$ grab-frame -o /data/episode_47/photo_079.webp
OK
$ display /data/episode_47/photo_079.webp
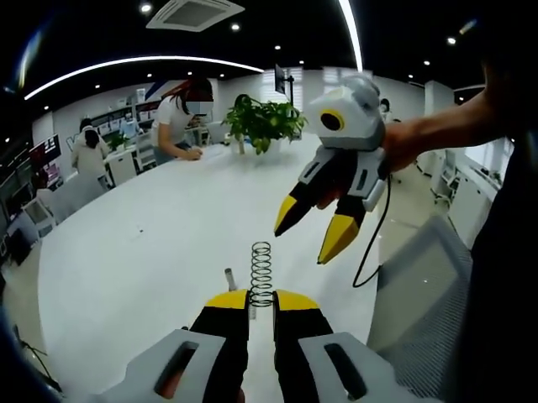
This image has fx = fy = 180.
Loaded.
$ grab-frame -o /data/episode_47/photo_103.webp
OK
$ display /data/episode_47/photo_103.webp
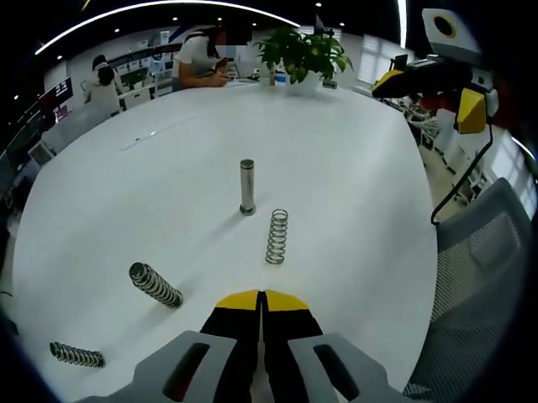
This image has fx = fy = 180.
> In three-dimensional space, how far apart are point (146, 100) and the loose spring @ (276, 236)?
2.936 m
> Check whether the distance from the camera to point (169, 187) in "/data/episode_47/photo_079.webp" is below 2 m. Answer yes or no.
yes
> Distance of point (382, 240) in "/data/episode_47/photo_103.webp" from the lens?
0.164 m
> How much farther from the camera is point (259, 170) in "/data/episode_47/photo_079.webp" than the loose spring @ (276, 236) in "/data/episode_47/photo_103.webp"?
0.608 m
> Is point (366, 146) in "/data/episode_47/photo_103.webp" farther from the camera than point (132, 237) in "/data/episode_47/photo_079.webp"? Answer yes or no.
no
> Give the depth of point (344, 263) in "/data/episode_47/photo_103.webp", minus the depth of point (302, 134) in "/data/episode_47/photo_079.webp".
-1.562 m
